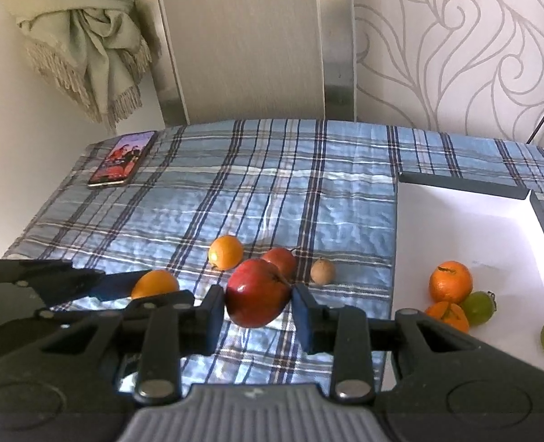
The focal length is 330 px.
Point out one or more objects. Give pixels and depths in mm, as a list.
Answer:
- apple (257, 300): 136 mm
- box (453, 222): 326 mm

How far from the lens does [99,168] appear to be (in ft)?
1.620

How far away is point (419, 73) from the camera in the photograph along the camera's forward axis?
0.531 meters

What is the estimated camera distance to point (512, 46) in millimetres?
433

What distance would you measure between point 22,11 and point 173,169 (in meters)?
0.404

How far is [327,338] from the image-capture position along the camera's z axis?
0.091 metres

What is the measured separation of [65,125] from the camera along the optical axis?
21.41 inches

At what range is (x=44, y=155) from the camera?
51.1cm

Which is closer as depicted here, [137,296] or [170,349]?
[170,349]

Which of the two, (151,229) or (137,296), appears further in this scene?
(151,229)

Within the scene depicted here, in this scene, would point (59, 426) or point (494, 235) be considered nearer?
point (59, 426)

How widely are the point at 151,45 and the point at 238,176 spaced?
35.1 centimetres

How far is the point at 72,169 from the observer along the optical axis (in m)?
0.539

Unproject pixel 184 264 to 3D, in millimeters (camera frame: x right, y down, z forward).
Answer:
(-87, 44, 327)

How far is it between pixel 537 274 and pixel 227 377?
0.305 m

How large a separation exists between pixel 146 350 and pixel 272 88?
0.574 m

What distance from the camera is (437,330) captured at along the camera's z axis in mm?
76

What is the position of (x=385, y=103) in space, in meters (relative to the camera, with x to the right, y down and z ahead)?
(0.219, -0.223, 0.588)
